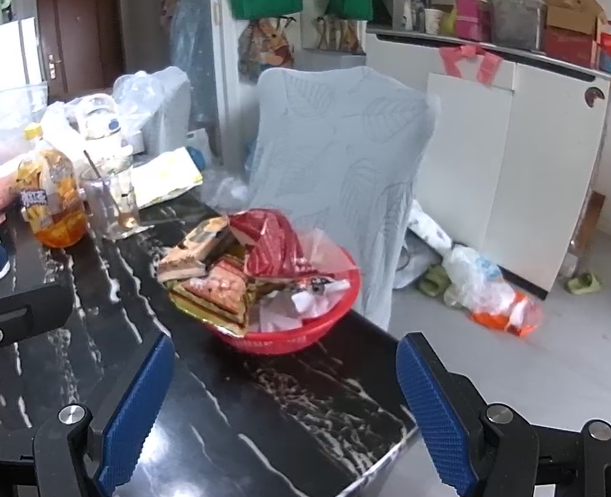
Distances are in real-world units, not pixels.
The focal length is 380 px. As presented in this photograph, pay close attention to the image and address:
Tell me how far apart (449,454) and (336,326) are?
320 mm

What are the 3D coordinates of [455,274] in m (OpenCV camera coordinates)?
(0.601, 0.107, 1.429)

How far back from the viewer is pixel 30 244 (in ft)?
1.710

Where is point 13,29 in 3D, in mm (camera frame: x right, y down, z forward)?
(-889, -670, 749)

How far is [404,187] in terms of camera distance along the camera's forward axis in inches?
24.30

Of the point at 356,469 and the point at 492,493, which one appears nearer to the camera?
the point at 492,493

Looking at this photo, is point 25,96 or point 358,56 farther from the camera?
point 358,56

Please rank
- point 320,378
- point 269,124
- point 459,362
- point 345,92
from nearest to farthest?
point 320,378
point 345,92
point 269,124
point 459,362

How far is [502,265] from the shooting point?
157.1 centimetres

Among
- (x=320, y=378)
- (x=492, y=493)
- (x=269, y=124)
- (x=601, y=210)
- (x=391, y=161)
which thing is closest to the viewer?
(x=492, y=493)

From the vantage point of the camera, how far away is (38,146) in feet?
1.470

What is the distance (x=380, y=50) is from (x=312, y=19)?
898 mm

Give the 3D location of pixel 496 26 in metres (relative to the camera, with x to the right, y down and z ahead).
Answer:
(0.737, -0.827, 1.120)

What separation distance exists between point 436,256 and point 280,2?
5.243ft

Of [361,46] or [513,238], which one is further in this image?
[361,46]

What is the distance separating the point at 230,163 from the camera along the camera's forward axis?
230.3 cm

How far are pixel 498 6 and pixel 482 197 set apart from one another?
0.811 metres

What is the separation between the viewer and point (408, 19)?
1489 mm

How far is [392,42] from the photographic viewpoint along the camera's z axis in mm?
1530

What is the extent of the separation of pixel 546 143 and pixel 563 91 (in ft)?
0.721

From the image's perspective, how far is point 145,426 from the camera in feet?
0.287

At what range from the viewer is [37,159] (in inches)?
17.38

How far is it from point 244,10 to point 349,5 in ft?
2.603
